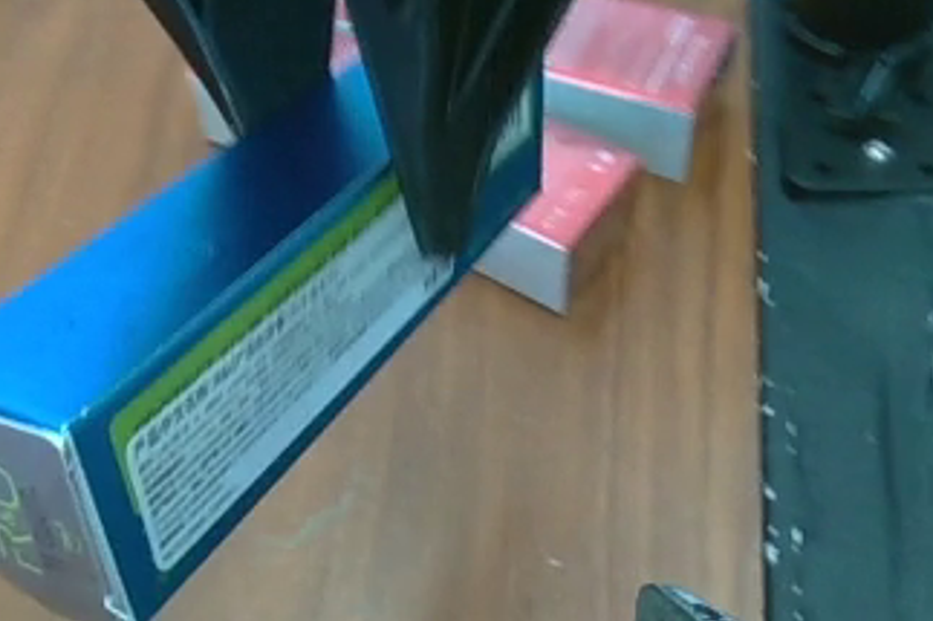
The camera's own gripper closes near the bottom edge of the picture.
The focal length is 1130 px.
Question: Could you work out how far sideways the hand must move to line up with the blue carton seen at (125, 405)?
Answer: 3.1 cm to the left.

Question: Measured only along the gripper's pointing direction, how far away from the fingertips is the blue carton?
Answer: About 4.6 cm.

